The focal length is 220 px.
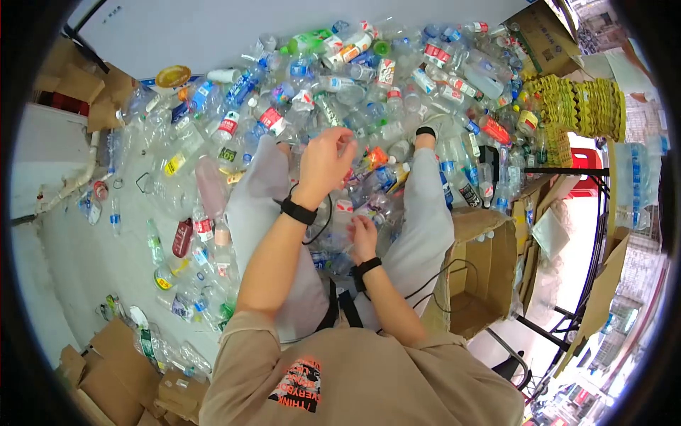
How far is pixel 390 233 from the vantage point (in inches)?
35.30

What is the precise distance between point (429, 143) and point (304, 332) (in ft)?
2.56

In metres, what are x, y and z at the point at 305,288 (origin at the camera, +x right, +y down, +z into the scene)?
(-0.082, 0.175, 0.433)

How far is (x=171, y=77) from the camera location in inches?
22.17

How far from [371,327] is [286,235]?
0.32 metres

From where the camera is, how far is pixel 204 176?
73.3 cm

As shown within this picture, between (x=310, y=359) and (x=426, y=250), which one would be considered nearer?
(x=310, y=359)

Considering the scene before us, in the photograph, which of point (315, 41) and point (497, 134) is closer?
point (315, 41)

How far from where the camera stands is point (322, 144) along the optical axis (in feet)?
1.12

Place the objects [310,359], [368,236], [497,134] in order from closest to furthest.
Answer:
[310,359] < [368,236] < [497,134]

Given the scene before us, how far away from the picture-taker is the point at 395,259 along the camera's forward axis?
0.55m

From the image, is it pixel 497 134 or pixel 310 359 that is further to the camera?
pixel 497 134

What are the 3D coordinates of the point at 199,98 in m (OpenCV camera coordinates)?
(-0.582, -0.431, 0.654)

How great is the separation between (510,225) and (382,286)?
2.042 feet

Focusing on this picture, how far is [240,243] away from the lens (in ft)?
1.19

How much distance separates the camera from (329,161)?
0.35 m

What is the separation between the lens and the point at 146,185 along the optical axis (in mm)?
665

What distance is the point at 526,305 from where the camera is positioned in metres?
1.00

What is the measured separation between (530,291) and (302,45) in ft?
5.95

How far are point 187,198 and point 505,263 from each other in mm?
1366

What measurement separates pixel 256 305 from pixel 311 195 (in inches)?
8.12

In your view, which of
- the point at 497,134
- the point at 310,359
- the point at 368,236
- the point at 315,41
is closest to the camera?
the point at 310,359

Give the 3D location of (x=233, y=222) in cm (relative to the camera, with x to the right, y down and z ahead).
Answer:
(-19.8, 3.0, 35.5)
